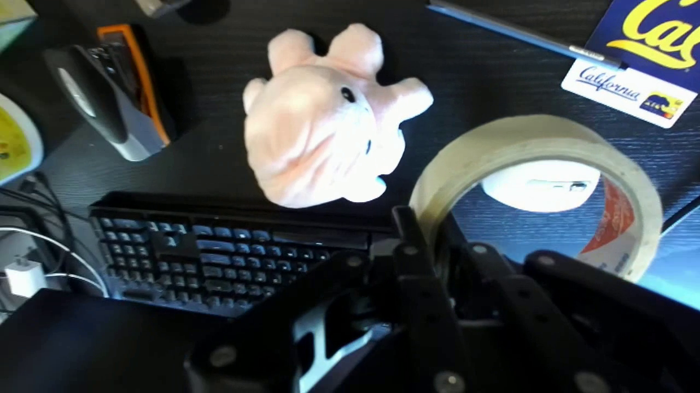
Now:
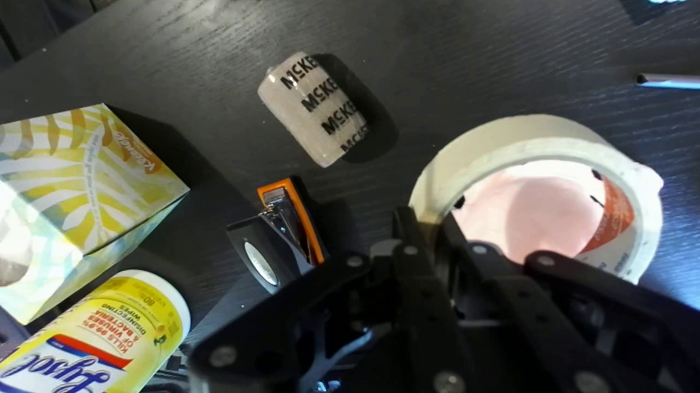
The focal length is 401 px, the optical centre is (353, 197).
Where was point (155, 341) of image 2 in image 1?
out of view
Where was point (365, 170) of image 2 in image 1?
[201, 33]
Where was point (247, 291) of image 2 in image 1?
[95, 130]
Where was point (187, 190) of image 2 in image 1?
[33, 14]
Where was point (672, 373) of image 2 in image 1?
on the gripper
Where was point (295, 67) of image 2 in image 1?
out of view
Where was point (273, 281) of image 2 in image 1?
[92, 114]
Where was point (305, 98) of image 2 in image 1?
out of view
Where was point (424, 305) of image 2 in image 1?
on the gripper
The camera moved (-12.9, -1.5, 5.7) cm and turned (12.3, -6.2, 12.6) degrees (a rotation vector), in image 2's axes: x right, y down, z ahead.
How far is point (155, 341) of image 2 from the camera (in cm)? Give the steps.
In image 1: out of view, so can't triangulate
Depth ≈ 40.9 cm
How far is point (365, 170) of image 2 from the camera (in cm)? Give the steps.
In image 1: (201, 33)
Lens distortion: small
With the camera's turn undone = (201, 33) rotated by (-12.3, 6.2, -12.6) degrees = (235, 159)
Parallax in x = 235 - 365 = -130 px
Pixels from centre = 235 - 353 = -118 px
Depth = (focal length × move right - pixels from centre × move ahead) / parallax = (401 × (-12.9) - (-118) × 5.7) / (-130) = (-5172.9 - (-672.6)) / (-130) = -4500.3 / (-130) = 34.6 cm
